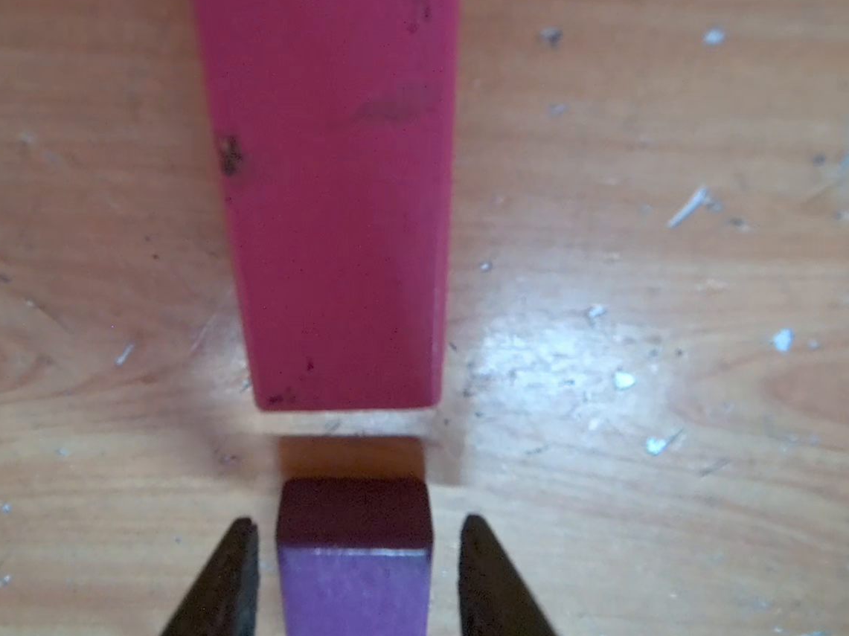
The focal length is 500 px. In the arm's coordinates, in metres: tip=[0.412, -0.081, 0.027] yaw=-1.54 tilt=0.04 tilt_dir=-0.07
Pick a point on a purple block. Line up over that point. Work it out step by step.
Purple block: pixel (353, 617)
Going straight down, the gripper lands at: (358, 542)
Gap right in the picture: about 0.000 m
Gap up in the picture: about -0.011 m
Picture right, in the arm's axes = (cos(yaw), sin(yaw)) = (cos(-1.54), sin(-1.54)) = (0.031, -1.000)
Picture up, in the arm's axes = (-sin(yaw), cos(yaw)) = (1.000, 0.031)
Move = gap right * picture right + gap up * picture up = 0.000 * (0.031, -1.000) + (-0.011) * (1.000, 0.031) = (-0.011, 0.000) m
Target = tip + move = (0.412, -0.081) + (-0.011, 0.000) = (0.401, -0.081) m
Distance to move = sqrt((-0.011)^2 + 0.000^2) = 0.011 m
Lined up to begin with (within 0.02 m)? 0.011 < 0.02, so yes
